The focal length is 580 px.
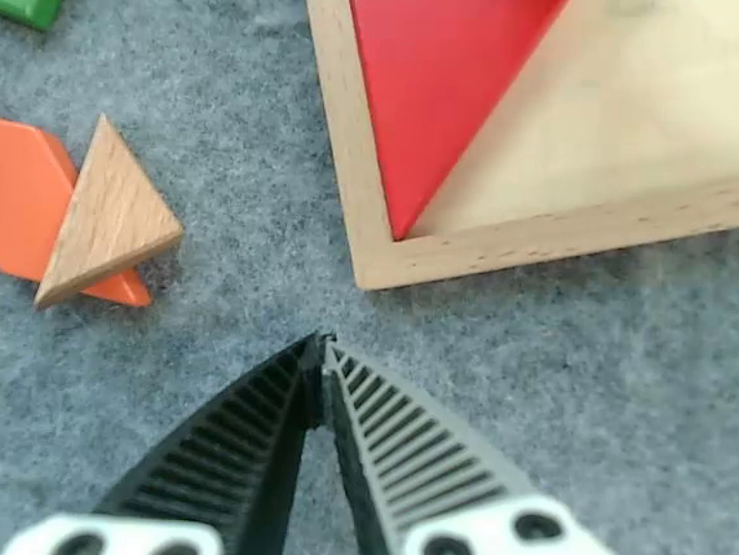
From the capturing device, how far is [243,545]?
7.9 centimetres

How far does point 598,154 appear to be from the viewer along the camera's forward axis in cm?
12.8

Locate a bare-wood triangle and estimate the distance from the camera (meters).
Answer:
(110,215), 0.127 meters

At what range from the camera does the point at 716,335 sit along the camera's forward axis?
4.96 inches

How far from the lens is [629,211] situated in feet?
0.398

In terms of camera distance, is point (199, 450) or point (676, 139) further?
point (676, 139)

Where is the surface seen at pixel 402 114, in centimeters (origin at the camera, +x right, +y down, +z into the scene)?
(0.7, -3.5, 12.5)

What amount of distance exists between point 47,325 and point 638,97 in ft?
0.483

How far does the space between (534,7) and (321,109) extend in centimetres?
5.1

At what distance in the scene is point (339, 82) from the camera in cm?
12.8

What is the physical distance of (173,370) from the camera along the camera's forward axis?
0.455 ft

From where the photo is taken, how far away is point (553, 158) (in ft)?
0.424

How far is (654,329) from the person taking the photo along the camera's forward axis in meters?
0.127

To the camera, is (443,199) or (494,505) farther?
(443,199)

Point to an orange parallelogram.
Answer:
(5, 189)

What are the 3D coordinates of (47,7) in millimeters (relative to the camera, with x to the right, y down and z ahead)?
(-79, -66, 141)

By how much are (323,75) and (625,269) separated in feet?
0.257

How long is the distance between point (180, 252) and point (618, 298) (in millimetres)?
101

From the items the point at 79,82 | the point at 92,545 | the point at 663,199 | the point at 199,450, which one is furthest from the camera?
the point at 79,82
